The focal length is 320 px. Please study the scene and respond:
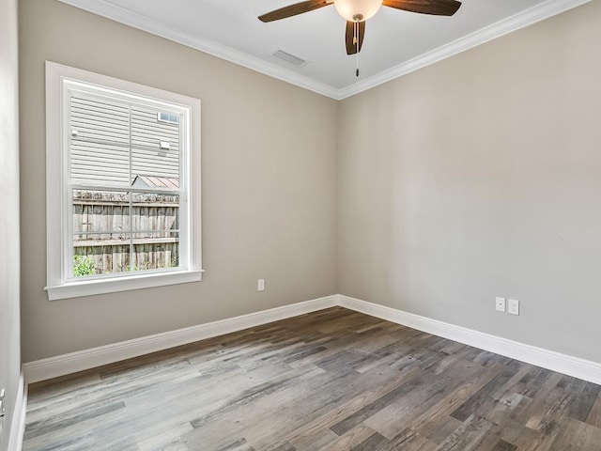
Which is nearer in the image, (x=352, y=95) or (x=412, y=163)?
(x=412, y=163)

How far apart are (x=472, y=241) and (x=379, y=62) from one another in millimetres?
2075

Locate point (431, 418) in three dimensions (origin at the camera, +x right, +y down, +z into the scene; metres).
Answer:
(0.77, 1.14, 1.90)

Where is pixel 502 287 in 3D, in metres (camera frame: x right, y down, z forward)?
(1.75, 0.54, 2.78)

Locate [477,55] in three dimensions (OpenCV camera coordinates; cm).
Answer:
(161, -154, 293)

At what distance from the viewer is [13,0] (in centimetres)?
189

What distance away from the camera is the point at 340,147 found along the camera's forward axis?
13.9 ft

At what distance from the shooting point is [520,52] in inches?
105

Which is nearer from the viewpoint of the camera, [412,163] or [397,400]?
[397,400]

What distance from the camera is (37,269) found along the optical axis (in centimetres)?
229

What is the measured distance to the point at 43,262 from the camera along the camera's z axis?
7.57 ft

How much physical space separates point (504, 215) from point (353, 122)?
2089mm

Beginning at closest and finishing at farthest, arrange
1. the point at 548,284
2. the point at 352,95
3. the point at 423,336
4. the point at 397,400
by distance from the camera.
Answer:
1. the point at 397,400
2. the point at 548,284
3. the point at 423,336
4. the point at 352,95

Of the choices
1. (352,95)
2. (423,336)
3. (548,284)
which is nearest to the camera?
(548,284)

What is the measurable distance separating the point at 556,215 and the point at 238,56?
10.4 feet

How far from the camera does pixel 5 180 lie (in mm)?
1466

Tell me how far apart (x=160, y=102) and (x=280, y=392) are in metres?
2.56

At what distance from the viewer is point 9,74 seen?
65.6 inches

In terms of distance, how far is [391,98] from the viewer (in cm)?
363

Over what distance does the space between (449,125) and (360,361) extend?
2.36m

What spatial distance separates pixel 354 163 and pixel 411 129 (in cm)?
84

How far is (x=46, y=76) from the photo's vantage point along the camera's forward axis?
2299mm

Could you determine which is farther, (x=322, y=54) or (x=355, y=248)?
(x=355, y=248)
